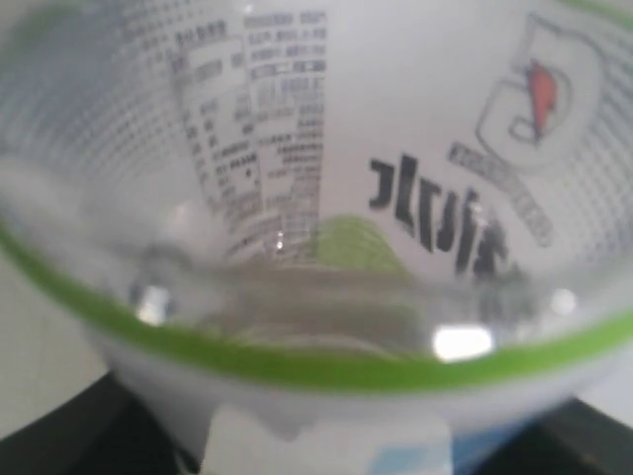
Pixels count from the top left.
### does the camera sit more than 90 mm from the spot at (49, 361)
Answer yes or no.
Yes

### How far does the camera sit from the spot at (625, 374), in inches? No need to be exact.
The depth is 8 in.

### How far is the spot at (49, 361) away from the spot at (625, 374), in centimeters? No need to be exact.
Just about 22 cm.

